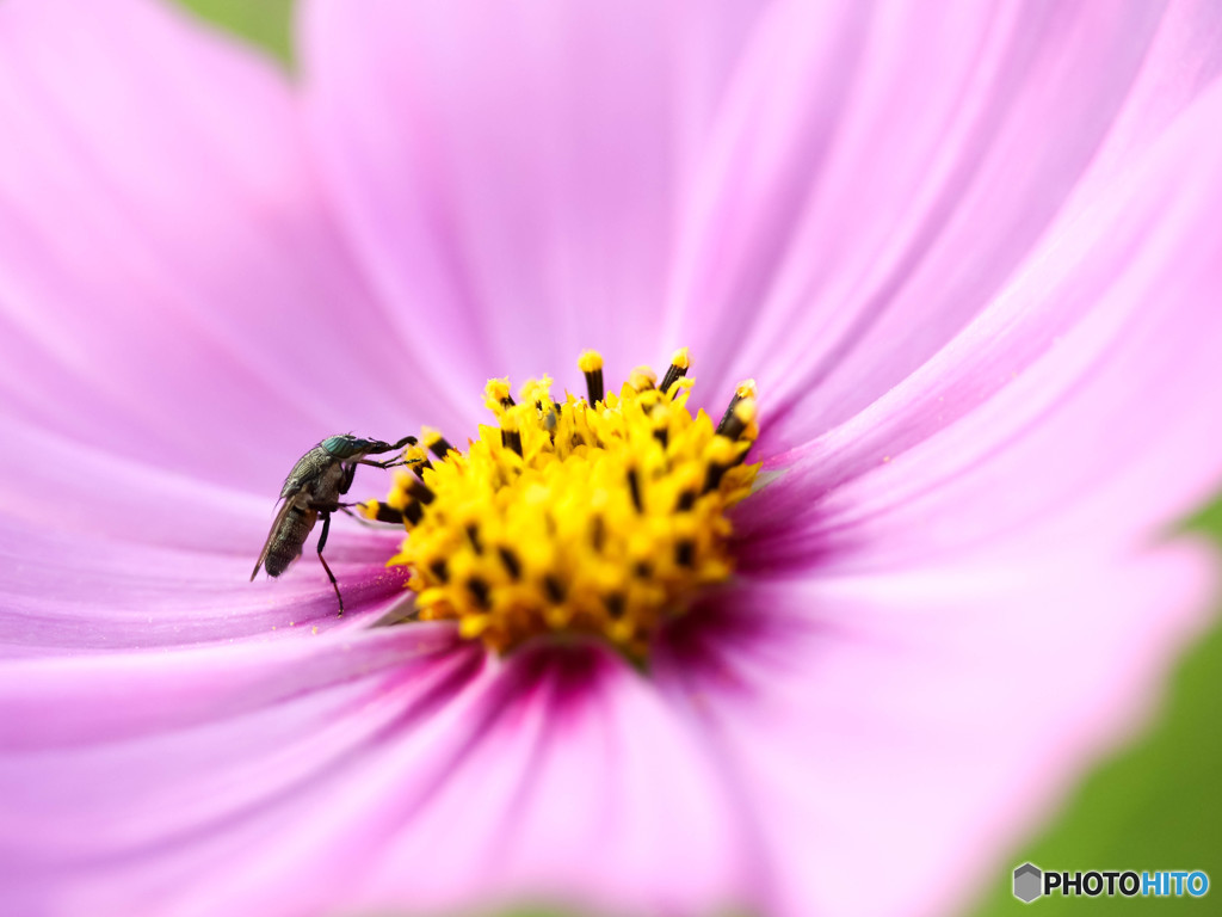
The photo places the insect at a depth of 3 inches.
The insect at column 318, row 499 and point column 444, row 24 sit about 1 inch from each other.
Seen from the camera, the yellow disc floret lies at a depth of 3 inches.
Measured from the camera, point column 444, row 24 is 3 inches away.
